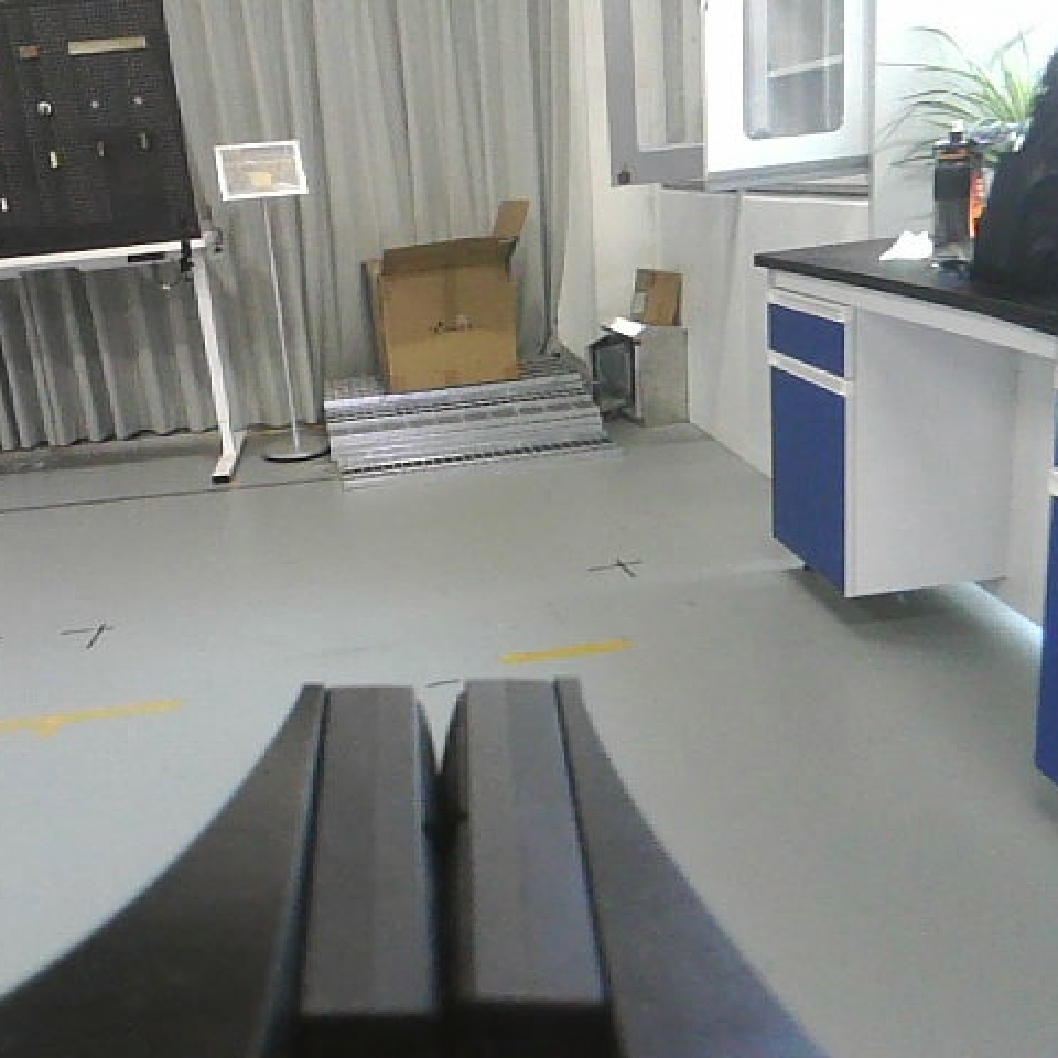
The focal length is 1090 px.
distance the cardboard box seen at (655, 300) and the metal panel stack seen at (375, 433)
Around 1158 millimeters.

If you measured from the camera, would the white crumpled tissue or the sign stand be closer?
The white crumpled tissue.

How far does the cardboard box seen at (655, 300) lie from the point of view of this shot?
Around 4026 millimeters.

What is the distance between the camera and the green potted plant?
Around 2371 millimeters.

